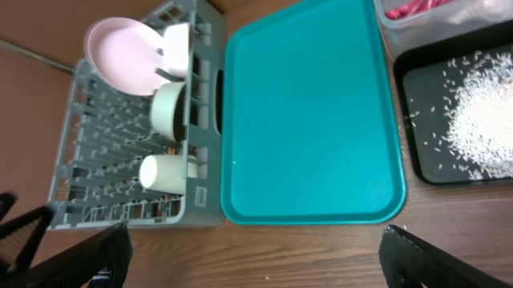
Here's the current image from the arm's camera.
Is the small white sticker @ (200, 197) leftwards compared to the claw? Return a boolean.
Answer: true
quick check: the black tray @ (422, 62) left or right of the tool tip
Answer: right
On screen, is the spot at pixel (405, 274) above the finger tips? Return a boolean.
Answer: false
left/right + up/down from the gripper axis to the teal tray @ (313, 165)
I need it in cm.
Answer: 9.3 cm to the right / 13.6 cm down
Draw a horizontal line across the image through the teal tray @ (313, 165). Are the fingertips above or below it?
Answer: below
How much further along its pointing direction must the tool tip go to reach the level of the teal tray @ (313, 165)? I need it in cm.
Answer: 29.6 cm
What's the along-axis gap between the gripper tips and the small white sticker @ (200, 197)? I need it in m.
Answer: 0.290 m
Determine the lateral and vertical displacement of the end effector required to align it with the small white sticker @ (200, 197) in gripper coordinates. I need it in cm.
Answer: 9.3 cm to the left / 19.6 cm down
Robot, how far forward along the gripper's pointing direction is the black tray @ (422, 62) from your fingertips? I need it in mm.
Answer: 308 mm
